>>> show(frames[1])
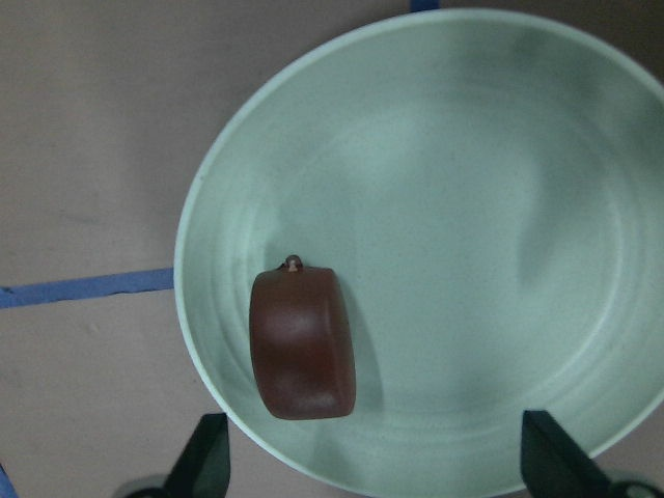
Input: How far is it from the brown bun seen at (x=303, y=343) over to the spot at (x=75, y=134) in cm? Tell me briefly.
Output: ~11.9cm
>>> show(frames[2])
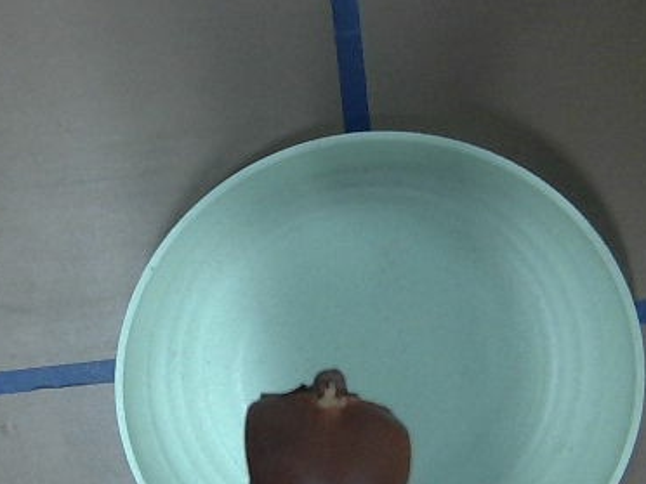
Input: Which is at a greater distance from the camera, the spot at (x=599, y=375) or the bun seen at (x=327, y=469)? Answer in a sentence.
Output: That would be the spot at (x=599, y=375).
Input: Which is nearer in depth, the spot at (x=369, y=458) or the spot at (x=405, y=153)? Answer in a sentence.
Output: The closer one is the spot at (x=369, y=458).
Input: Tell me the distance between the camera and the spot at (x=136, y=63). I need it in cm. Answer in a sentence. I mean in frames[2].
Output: I'd say 29.7cm.
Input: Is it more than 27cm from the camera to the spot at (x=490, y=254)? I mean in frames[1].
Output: No.
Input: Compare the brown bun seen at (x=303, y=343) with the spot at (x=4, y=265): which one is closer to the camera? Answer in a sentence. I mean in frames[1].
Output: The brown bun seen at (x=303, y=343) is closest.
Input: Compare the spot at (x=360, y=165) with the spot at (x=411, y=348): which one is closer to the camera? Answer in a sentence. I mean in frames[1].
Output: The spot at (x=360, y=165) is nearer.
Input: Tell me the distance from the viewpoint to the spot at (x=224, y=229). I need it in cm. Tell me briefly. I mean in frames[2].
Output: 29.9cm.
